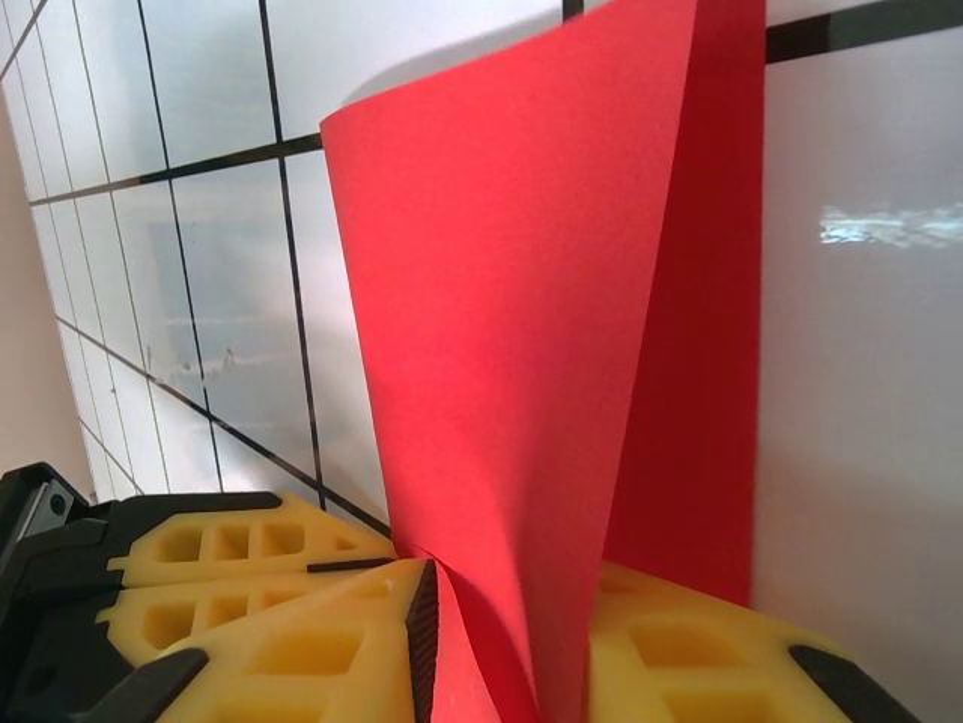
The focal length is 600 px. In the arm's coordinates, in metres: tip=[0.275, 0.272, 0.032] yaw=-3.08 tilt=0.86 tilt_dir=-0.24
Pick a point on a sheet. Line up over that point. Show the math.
Sheet: pixel (512, 302)
Where the gripper would land: (507, 579)
Error right in the picture ~ 0.000 m
Error up in the picture ~ 0.044 m
Picture right, in the arm's axes = (cos(yaw), sin(yaw)) = (cos(-3.08), sin(-3.08)) = (-0.998, -0.062)
Picture up, in the arm's axes = (-sin(yaw), cos(yaw)) = (0.062, -0.998)
Move = error right * picture right + error up * picture up = 0.000 * (-0.998, -0.062) + 0.044 * (0.062, -0.998) = (0.003, -0.044) m
New position = tip + move = (0.275, 0.272) + (0.003, -0.044) = (0.278, 0.228) m
Distance to move = sqrt(0.003**2 + (-0.044)**2) = 0.044 m
Lined up already (within 0.02 m)? 0.044 >= 0.02, so no
